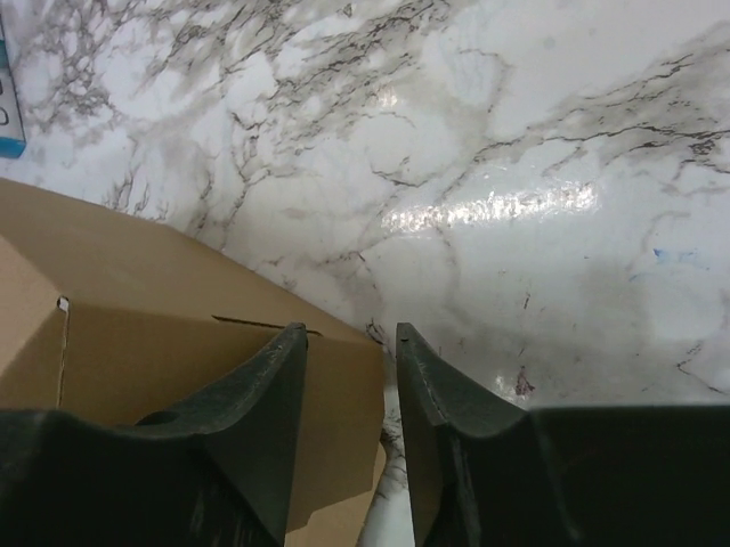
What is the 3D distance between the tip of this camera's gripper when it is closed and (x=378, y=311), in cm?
5.8

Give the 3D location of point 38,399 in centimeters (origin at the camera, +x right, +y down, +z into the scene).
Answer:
(-7.3, 2.7, 9.8)

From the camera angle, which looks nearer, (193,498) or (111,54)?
(193,498)

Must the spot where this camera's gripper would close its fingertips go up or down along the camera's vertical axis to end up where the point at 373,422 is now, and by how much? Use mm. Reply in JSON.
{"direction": "down", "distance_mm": 47}

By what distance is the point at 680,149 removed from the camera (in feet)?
0.44

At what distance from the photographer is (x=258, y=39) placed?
0.812 feet

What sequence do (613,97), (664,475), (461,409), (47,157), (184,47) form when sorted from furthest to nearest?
(47,157), (184,47), (613,97), (461,409), (664,475)

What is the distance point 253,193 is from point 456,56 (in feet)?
0.44

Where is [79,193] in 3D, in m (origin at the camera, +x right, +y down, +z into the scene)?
(-0.261, -0.075, 0.401)

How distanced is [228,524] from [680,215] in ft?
0.48

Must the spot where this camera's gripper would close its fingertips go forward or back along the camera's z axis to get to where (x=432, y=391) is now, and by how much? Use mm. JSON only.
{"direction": "back", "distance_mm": 61}

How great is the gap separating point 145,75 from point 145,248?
0.19m

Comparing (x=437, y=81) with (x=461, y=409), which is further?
(x=437, y=81)

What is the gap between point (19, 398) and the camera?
97mm

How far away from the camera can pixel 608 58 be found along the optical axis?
0.14 metres

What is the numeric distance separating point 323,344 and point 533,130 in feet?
0.36

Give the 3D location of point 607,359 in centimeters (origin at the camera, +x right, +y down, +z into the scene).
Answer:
(8.0, 2.8, 14.9)

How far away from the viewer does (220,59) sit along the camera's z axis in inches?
10.56

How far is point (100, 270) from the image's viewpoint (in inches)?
5.28

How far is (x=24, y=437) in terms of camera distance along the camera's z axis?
0.110ft

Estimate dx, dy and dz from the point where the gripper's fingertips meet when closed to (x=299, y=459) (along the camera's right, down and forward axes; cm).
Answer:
(-2.0, 5.0, 1.9)

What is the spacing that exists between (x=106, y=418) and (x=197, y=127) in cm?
22.5

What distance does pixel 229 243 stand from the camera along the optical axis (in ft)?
0.89

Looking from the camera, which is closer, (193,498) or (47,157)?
(193,498)

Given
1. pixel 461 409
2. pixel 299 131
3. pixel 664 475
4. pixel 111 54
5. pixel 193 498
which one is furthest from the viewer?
pixel 111 54

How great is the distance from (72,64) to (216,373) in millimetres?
410

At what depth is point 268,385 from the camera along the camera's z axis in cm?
9.4
